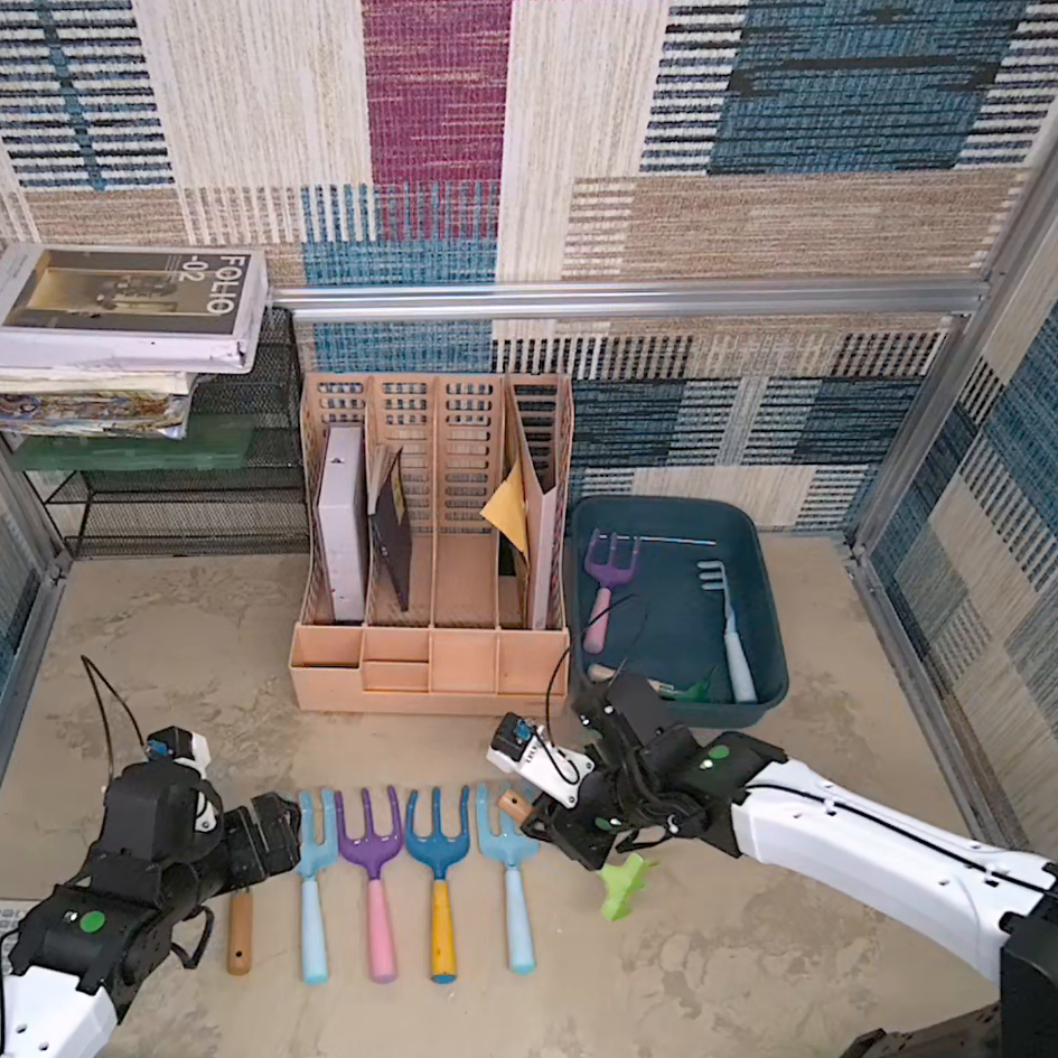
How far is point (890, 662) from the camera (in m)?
1.114
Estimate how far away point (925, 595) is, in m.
1.142
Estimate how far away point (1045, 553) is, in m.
0.919
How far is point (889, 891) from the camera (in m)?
0.510
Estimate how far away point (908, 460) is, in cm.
115.3
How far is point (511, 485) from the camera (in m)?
0.906
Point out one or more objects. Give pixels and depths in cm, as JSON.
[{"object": "purple rake pink handle", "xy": [375, 852], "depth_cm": 93.3}, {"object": "blue rake yellow handle", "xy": [439, 852], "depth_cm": 93.6}, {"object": "white book in organizer", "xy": [343, 503], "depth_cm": 98.6}, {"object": "dark thin book", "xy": [391, 514], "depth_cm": 113.0}]
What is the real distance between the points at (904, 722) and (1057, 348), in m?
0.441
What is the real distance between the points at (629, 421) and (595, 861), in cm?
62.6
